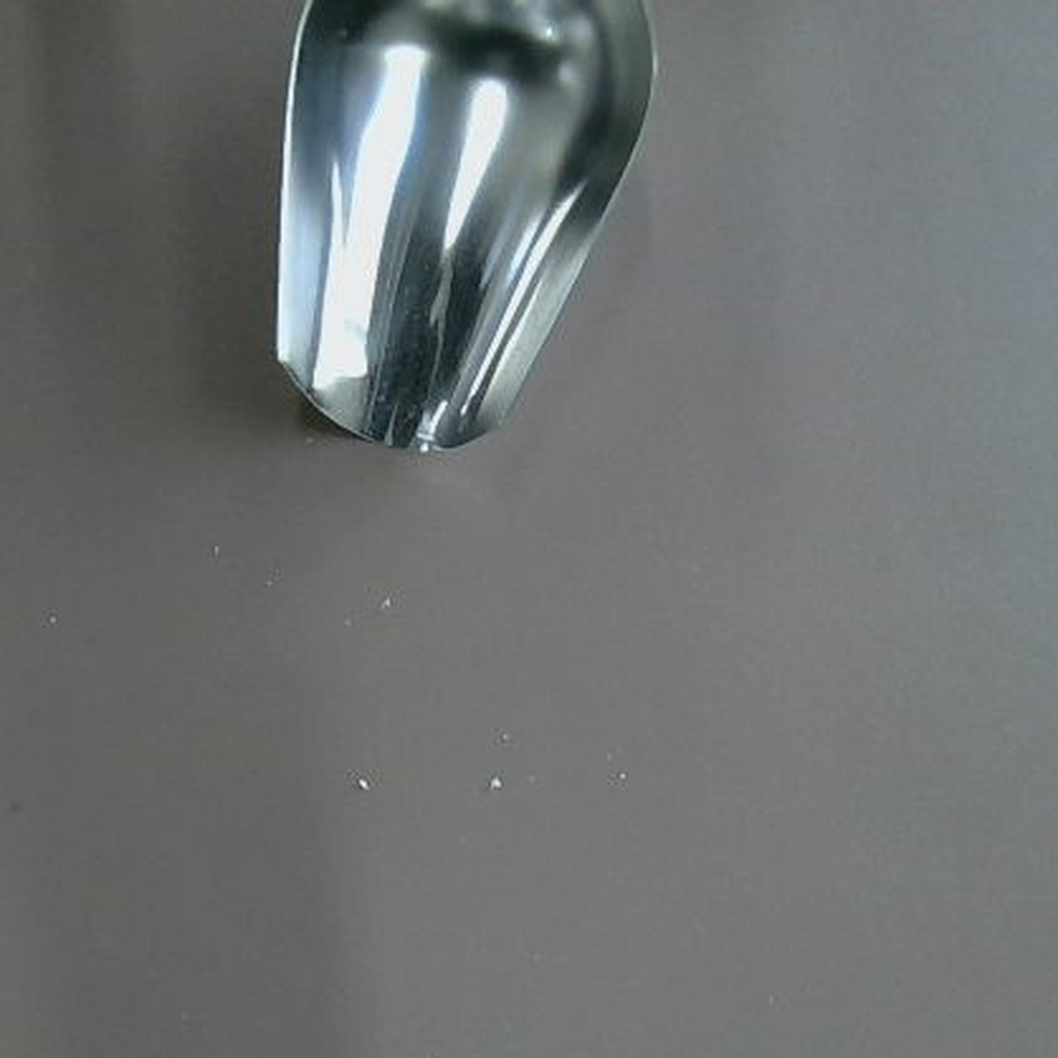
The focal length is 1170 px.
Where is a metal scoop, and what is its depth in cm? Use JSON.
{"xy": [461, 206], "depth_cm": 32.8}
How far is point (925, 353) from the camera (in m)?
0.35
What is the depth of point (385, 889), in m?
0.35
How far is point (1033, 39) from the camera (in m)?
0.35
